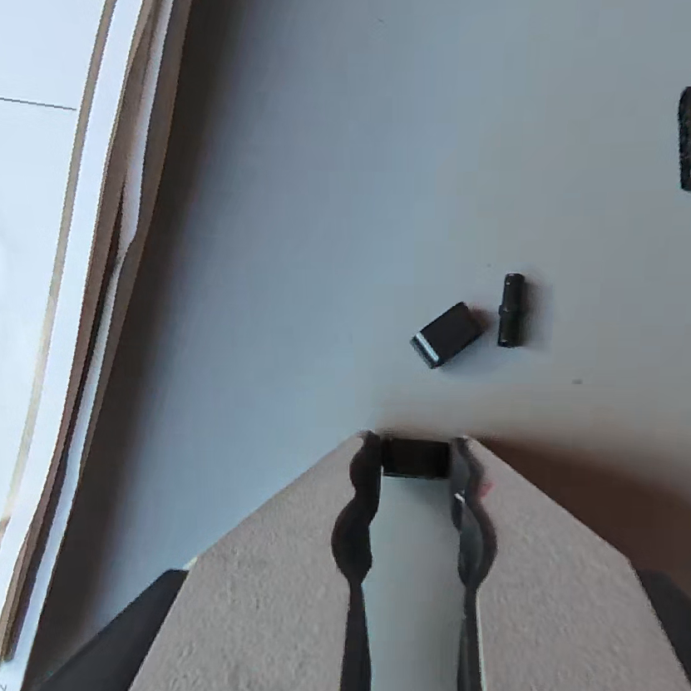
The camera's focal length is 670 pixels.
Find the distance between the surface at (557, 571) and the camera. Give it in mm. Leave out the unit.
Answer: 87
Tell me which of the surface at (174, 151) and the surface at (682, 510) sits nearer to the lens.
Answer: surface at (682, 510)
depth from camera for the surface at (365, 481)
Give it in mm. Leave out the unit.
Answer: 118
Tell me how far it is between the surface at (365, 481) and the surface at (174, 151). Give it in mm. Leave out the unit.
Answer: 101
